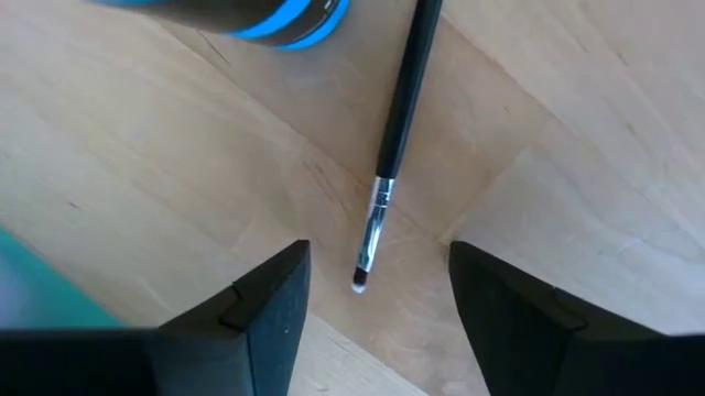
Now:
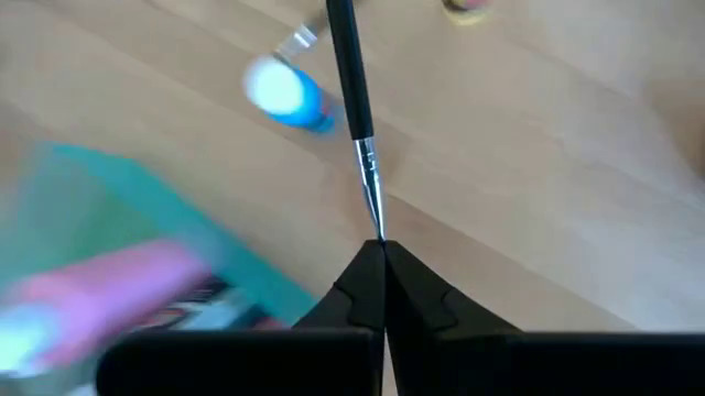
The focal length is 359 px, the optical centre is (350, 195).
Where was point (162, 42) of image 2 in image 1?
out of view
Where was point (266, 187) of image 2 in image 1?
[135, 175]
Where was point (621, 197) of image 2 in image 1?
out of view
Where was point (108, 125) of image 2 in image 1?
out of view
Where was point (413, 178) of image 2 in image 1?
[525, 228]
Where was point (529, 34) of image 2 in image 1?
out of view
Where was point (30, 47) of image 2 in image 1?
out of view
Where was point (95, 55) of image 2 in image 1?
out of view
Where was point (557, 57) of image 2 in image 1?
out of view
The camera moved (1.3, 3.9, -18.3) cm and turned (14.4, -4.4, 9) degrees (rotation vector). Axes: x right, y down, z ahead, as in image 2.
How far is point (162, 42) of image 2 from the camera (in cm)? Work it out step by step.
In image 1: out of view, so can't triangulate
Depth by eye ~ 30.0 cm
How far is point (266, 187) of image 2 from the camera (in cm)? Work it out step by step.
In image 1: (135, 175)
Lens distortion: small
Corrected for the turn = (135, 175) rotated by (-14.4, 4.4, -9) degrees = (172, 296)
Disparity in y = 296 - 187 = 109 px
Pixels from centre = 296 - 195 = 101 px
Depth = (focal length * move down - pixels from centre * move ahead) / disparity = (359 * 3.9 - 101 * (-18.3)) / 109 = (1400.1 - (-1848.3)) / 109 = 3248.4 / 109 = 29.8 cm
